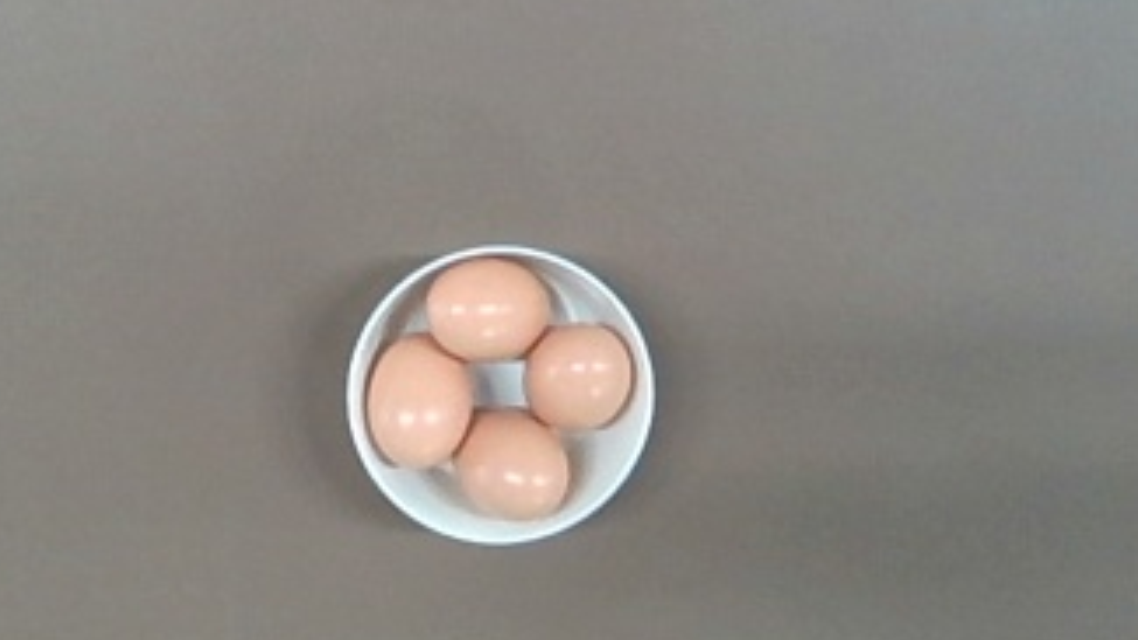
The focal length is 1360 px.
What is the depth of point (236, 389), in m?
0.58
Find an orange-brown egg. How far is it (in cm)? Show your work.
Pixel: (512, 466)
Endpoints: (456, 465), (569, 465)
Size in pixels = 569 − 456 = 113 px
Real size ≈ 4.5 cm
Depth = focal length × real size ÷ size in pixels = 1360 × 4.5 ÷ 113 = 54.2 cm
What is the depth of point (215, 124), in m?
0.56
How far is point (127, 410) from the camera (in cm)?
58.0
